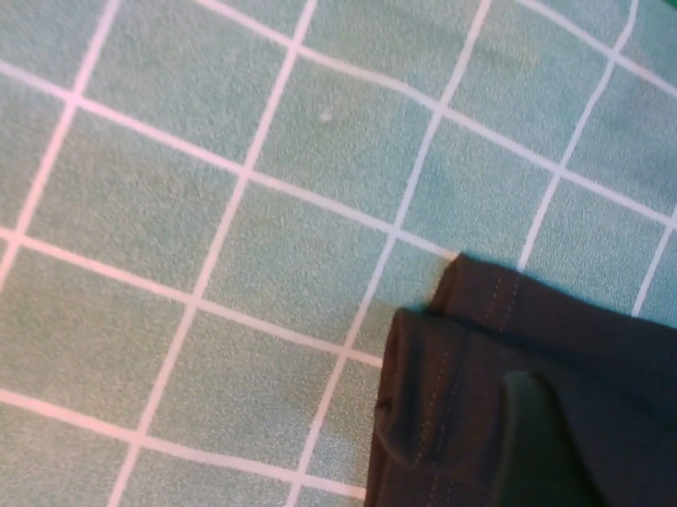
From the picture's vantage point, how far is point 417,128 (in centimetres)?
18.6

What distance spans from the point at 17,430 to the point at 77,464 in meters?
0.017

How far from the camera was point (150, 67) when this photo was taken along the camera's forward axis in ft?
0.558

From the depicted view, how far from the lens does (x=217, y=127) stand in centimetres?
17.4

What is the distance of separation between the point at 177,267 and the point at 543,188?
0.112 meters

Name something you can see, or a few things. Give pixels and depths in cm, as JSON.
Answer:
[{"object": "shirt", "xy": [453, 381], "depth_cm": 18.4}]

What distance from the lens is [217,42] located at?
173 mm

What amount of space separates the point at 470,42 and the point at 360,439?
0.122 metres

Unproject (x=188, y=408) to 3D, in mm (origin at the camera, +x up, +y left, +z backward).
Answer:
(-42, 41, -177)

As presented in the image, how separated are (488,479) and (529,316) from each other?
5.1cm

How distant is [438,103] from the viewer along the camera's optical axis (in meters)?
0.187

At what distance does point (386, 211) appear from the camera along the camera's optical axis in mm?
186

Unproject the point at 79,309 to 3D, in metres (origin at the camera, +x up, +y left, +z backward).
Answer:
(-0.014, 0.066, -0.170)

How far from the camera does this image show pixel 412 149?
0.611 ft

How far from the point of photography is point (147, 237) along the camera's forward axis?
0.172 meters

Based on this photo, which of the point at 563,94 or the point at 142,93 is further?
the point at 563,94
